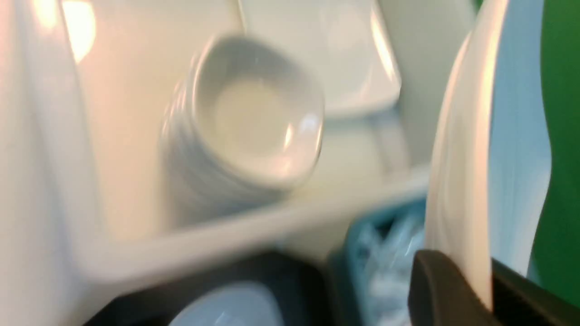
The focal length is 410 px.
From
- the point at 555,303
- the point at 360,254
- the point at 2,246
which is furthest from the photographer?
the point at 360,254

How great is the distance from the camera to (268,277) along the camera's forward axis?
474 mm

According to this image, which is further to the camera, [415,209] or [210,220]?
[415,209]

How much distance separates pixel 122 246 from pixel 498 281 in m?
0.249

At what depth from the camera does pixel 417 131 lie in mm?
633

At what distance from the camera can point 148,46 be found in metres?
0.463

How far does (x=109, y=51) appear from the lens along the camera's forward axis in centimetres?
44.0

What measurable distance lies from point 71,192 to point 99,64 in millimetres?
212

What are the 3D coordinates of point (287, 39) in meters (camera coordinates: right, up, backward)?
(-0.015, 0.175, -0.548)

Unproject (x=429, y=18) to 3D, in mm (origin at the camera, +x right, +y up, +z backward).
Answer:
(184, 214, -581)

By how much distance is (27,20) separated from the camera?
288 mm

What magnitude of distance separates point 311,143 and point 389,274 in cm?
22.9

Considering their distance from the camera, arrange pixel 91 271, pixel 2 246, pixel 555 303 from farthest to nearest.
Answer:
1. pixel 2 246
2. pixel 91 271
3. pixel 555 303

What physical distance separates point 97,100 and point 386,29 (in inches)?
16.57

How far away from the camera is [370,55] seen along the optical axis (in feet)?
1.999

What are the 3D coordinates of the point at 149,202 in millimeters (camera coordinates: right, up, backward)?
(-153, -33, -424)

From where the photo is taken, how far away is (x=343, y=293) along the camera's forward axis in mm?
506

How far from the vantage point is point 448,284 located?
8.9cm

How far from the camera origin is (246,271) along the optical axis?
46.0cm

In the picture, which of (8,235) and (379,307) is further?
(379,307)

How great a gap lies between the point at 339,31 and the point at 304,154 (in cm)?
30.2

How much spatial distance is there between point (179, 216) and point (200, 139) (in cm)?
14.1
